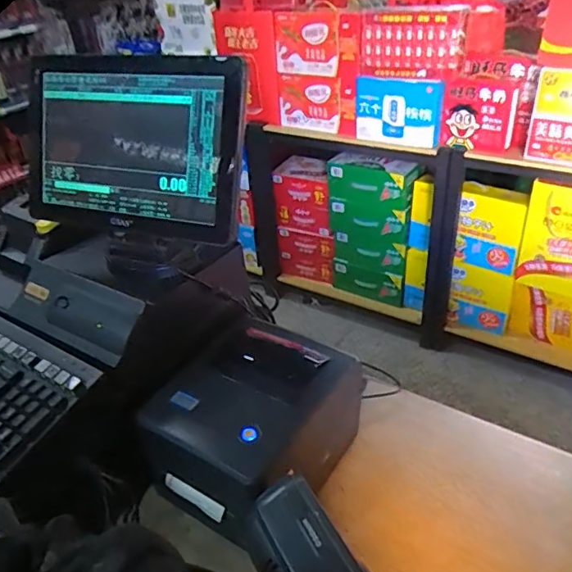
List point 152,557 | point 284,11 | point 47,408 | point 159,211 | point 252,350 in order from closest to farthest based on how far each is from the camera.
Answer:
point 152,557
point 47,408
point 159,211
point 252,350
point 284,11

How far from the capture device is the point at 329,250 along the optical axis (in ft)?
7.493

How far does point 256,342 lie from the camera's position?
0.733 metres

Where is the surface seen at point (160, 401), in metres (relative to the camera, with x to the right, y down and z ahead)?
(-0.151, 0.138, 0.646)

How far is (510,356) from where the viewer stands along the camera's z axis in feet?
6.799

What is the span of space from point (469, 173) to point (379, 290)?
63.3 centimetres

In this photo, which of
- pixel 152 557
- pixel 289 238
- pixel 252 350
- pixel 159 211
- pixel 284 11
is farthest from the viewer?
pixel 289 238

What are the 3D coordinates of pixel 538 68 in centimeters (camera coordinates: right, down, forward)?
(72.1, -62.1, 156.8)

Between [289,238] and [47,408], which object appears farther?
[289,238]

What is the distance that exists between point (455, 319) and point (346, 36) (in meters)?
1.103

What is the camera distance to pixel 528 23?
2.336 metres

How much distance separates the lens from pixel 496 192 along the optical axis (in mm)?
1804

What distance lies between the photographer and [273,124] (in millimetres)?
2075

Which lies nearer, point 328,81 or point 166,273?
point 166,273

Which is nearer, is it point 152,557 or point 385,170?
point 152,557

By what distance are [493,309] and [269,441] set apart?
164.4 cm

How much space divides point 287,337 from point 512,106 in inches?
51.59

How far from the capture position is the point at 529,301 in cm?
195.2

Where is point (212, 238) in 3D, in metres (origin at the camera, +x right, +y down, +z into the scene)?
(-0.086, -0.055, 0.631)

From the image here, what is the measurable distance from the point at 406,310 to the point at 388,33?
1051mm

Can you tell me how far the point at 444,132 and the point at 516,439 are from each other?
1.264 m

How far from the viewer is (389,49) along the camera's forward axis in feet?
5.693

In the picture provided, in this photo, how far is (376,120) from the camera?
1846 millimetres
